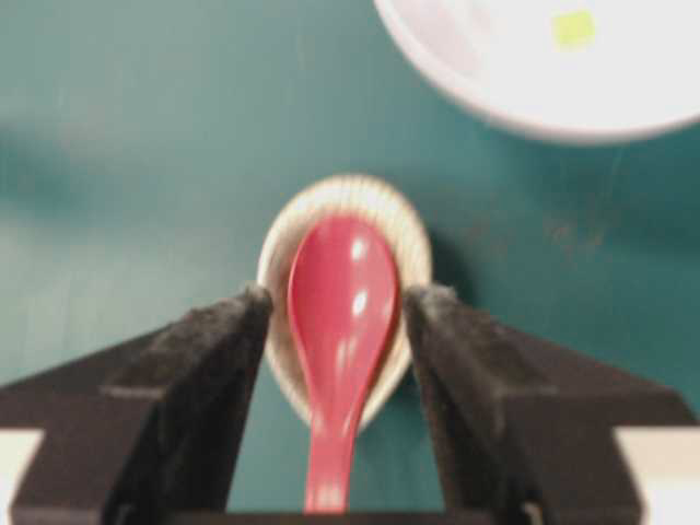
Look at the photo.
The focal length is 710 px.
(1) Work out how far pixel 607,151 is from the camera's viewpoint.
Solution: About 27.8 centimetres.
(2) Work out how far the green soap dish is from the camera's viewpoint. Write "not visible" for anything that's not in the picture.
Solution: not visible
(3) What's the camera's distance to the glossy red-pink soup spoon? Write "not visible" for anything that's not in the picture.
Solution: About 25.3 centimetres.
(4) I'm checking: pixel 328,107 further than 15 centimetres from the camera? Yes or no?
Solution: Yes.
